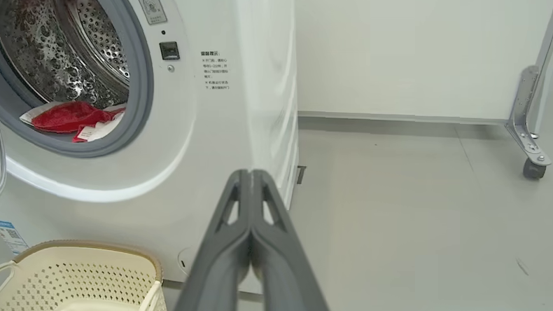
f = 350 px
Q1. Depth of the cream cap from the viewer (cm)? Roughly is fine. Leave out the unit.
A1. Cream cap not found.

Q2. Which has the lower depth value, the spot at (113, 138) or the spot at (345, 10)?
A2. spot at (113, 138)

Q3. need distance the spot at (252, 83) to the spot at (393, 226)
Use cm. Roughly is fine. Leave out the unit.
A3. 54

